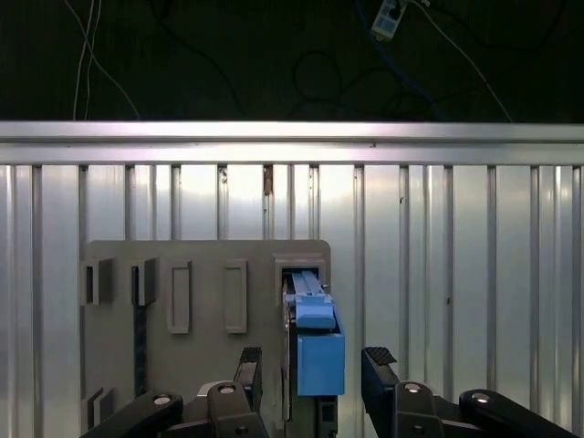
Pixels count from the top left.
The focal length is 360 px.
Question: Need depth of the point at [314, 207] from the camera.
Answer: It's about 12.5 inches away.

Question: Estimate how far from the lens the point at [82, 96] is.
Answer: Roughly 44.7 inches from the viewpoint.

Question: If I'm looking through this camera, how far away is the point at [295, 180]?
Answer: It's about 12.5 inches away.

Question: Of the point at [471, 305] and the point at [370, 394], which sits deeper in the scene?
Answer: That would be the point at [471, 305].

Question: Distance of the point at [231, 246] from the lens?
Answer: The depth is 12.1 inches.

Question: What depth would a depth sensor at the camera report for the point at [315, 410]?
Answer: 6.4 inches.

